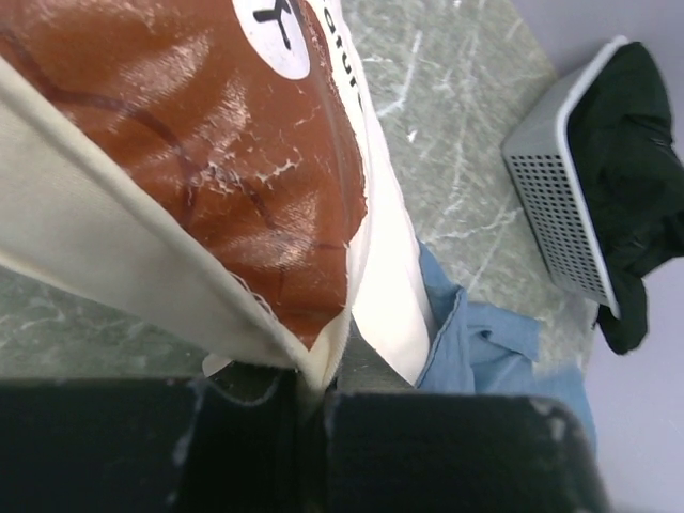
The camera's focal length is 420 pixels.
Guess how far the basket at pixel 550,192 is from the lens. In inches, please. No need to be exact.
22 in.
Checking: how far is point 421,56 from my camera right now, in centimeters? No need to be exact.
Looks like 49 cm.
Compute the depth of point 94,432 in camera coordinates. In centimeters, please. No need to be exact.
Somewhere near 3 cm.
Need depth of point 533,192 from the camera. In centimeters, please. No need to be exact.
It's roughly 59 cm from the lens.
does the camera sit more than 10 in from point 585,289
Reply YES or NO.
YES.
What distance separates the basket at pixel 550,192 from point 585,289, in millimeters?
Approximately 181 mm.
